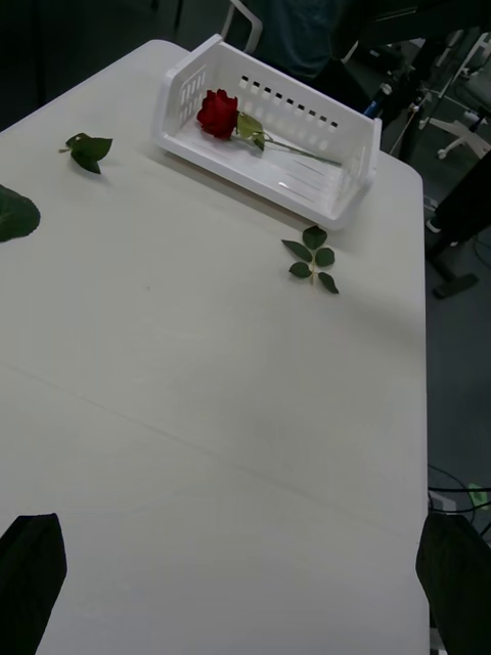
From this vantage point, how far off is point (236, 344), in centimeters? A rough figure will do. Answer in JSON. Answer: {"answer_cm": 52}
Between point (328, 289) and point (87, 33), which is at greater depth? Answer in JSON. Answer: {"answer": "point (87, 33)"}
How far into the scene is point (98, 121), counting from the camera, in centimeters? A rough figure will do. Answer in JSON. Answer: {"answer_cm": 68}
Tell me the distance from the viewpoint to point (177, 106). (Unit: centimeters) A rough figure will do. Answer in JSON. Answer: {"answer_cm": 68}
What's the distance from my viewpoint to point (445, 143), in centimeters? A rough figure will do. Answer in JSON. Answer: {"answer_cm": 343}
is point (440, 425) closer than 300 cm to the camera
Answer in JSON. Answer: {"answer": true}
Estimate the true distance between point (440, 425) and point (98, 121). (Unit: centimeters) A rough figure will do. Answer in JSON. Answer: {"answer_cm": 159}
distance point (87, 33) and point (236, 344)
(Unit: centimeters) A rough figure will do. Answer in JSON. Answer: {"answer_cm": 274}
